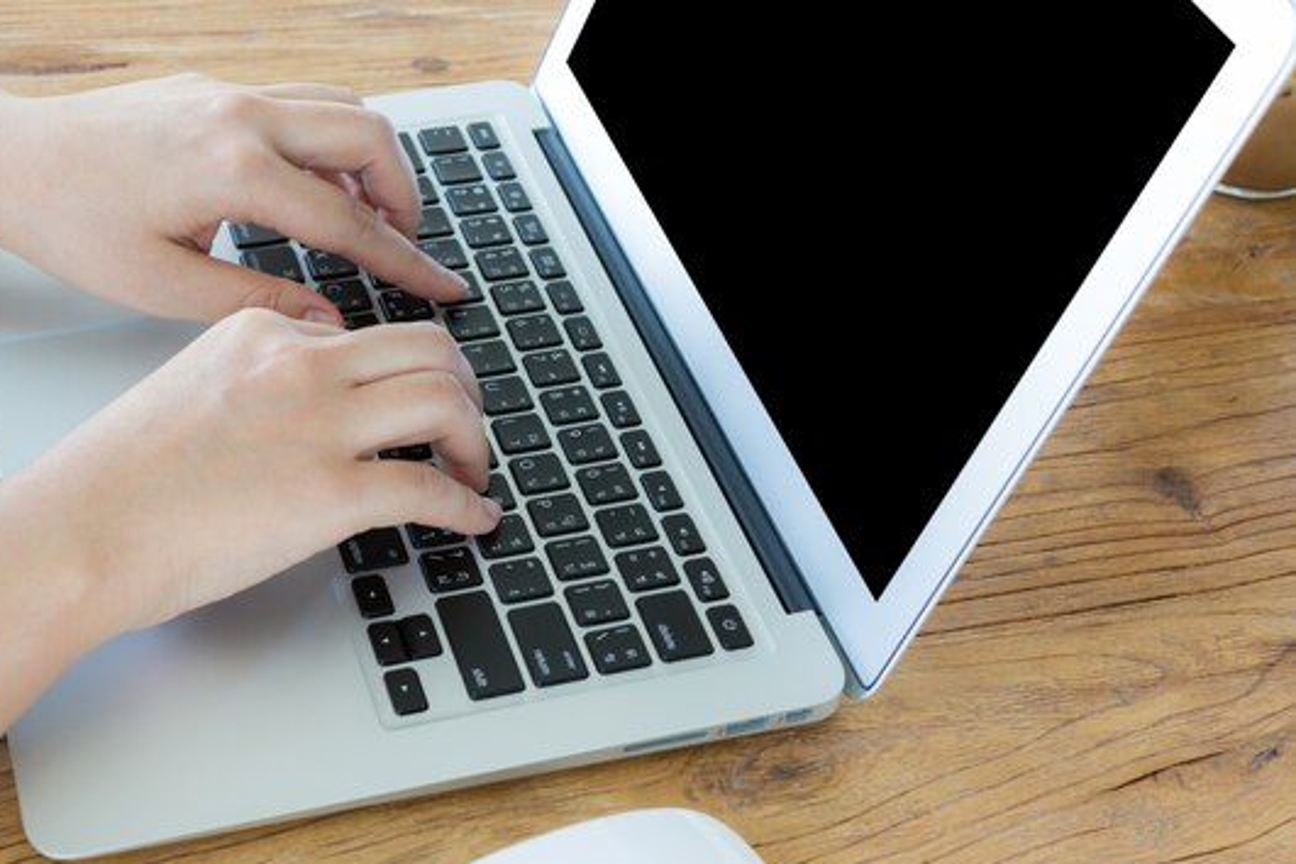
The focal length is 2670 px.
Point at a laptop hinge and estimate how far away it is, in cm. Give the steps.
Pixel: (679, 386)
Endpoints: (543, 133), (831, 635)
Apparent span = √((831 − 543)² + (635 − 133)²) = 579 px
Physical span ≈ 18.6 cm
Distance = focal length × physical span / apparent span = 2670 × 18.6 / 579 = 85.8 cm
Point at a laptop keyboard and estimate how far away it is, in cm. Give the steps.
Pixel: (547, 464)
Endpoints: (416, 133), (591, 679)
Apparent span = √((591 − 416)² + (679 − 133)²) = 573 px
Physical span ≈ 17.8 cm
Distance = focal length × physical span / apparent span = 2670 × 17.8 / 573 = 82.9 cm
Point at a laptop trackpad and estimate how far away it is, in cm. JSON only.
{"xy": [64, 381], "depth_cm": 84.9}
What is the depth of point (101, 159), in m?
0.855
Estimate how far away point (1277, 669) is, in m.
0.837
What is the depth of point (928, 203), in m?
0.777
